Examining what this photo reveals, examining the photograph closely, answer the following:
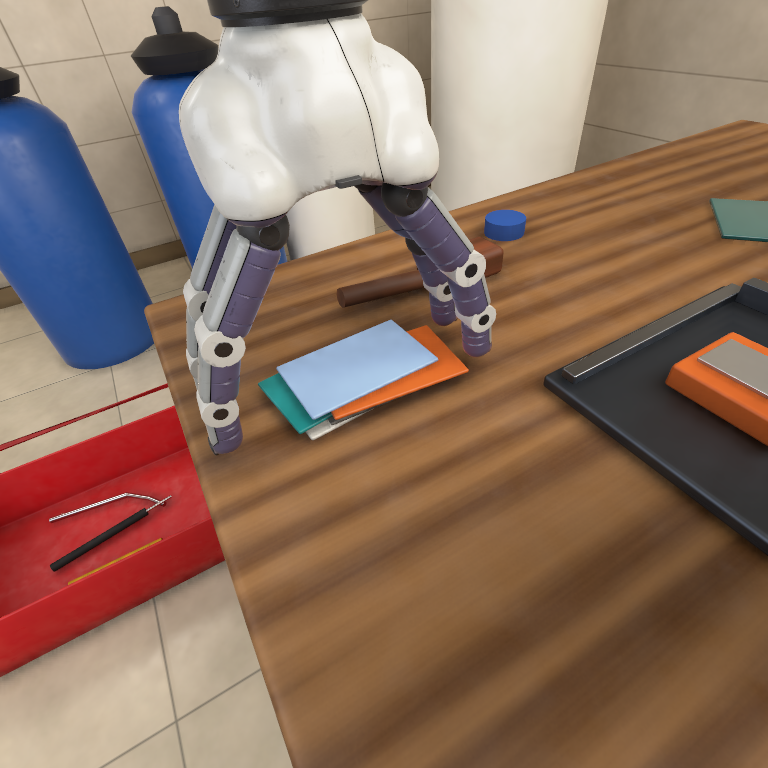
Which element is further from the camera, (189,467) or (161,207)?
(161,207)

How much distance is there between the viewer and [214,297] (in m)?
0.279

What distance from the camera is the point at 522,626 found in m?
0.263

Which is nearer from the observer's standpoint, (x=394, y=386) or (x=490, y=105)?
(x=394, y=386)

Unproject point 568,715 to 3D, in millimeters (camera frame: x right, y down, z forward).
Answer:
(94, 169, 230)

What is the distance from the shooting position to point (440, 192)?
2.100m

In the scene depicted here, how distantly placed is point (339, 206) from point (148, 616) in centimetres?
154.7

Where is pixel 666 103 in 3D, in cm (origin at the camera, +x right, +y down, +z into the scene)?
(146.6, -145.6, 234.9)

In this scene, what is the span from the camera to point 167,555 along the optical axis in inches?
40.30

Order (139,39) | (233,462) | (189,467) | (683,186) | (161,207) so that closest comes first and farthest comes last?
(233,462) → (683,186) → (189,467) → (139,39) → (161,207)

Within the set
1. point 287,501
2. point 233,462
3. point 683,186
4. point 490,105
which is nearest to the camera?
point 287,501

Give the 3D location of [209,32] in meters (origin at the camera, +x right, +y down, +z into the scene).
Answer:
(-0.778, -1.567, 2.018)

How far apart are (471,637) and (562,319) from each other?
1.113 feet

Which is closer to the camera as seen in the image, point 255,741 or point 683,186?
point 683,186

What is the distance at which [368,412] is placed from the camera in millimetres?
400

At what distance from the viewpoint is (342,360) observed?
42.5 cm

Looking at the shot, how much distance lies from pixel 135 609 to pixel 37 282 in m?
1.141

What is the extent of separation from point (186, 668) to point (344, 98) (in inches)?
44.35

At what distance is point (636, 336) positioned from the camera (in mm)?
414

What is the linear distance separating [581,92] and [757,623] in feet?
6.686

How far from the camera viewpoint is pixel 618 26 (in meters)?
2.407

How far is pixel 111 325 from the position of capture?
66.98 inches

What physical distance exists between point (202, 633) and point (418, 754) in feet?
3.201
